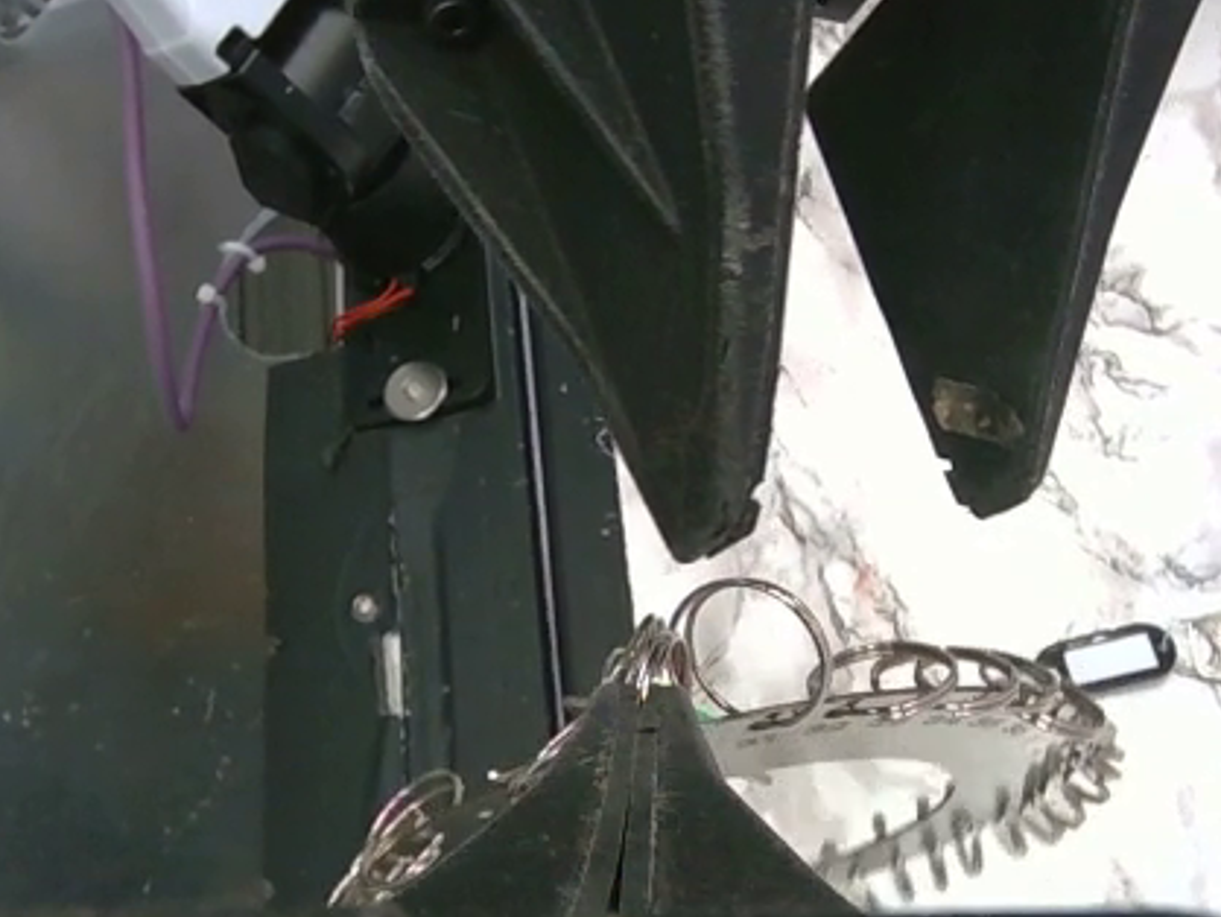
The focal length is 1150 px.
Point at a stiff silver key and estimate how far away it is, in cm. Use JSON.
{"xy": [1219, 652], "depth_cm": 39.6}
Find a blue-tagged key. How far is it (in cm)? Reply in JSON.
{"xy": [1128, 655], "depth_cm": 40.1}
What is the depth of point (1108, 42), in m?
0.137
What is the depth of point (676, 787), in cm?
10.5
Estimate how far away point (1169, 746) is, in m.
0.391
